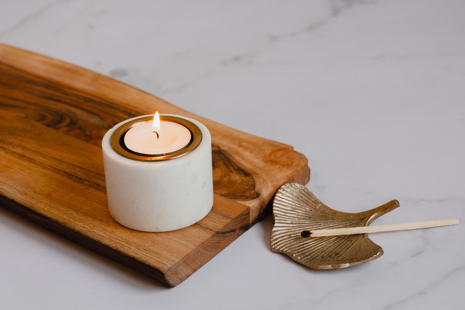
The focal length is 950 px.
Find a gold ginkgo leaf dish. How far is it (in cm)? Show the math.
Position in the image: (318, 217)
Endpoints: (274, 216), (381, 248)
Span in the image = sqrt((381 - 274)^2 + (248 - 216)^2) = 112 px
Physical span: about 6.3 cm
Depth = focal length * physical span / span in the image = 950 * 6.3 / 112 = 53.4 cm
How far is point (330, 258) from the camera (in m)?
0.511
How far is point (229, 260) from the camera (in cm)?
52.7
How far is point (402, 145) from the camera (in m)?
0.634
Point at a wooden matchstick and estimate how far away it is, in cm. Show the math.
Position in the image: (378, 228)
Endpoints: (300, 234), (458, 221)
Span in the image = sqrt((458 - 300)^2 + (234 - 221)^2) = 159 px
Physical span: about 8.7 cm
Depth = focal length * physical span / span in the image = 950 * 8.7 / 159 = 52.0 cm
